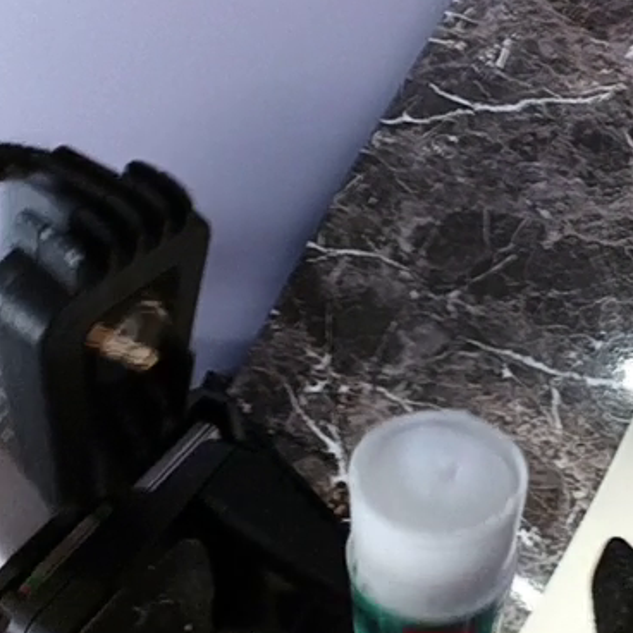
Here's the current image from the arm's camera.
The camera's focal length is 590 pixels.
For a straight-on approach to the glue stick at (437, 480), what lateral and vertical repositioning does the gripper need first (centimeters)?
0.4 right, then 3.8 up
